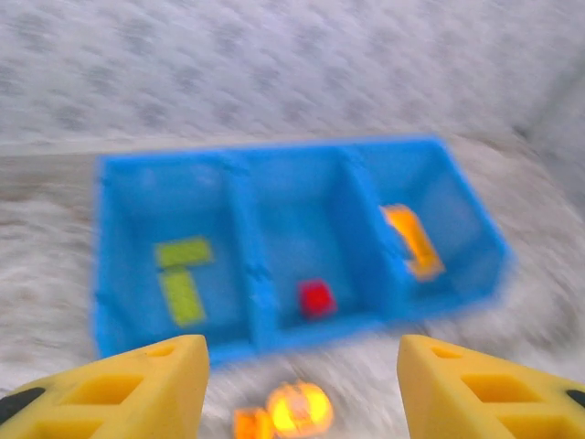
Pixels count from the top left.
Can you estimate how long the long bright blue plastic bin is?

45.0 centimetres

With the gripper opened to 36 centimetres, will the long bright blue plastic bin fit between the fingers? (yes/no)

Yes

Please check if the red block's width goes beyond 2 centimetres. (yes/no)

Yes

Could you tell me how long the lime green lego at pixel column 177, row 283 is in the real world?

7.2 centimetres

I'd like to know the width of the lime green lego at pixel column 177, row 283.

3.5 centimetres

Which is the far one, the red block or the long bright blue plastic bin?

The long bright blue plastic bin

